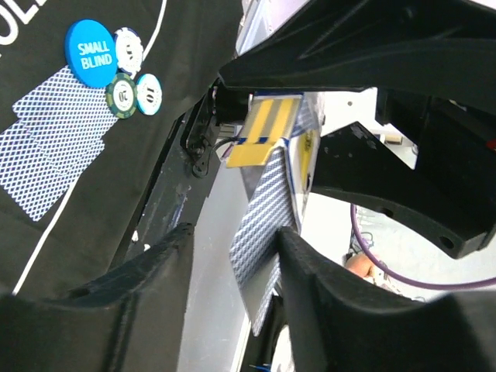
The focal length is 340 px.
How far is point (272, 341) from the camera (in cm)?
104.0
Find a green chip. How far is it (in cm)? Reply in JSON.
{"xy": [120, 89], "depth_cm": 29.6}
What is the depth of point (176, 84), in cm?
38.1
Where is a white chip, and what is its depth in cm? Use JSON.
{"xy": [149, 91], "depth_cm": 33.6}
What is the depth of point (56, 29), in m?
0.23
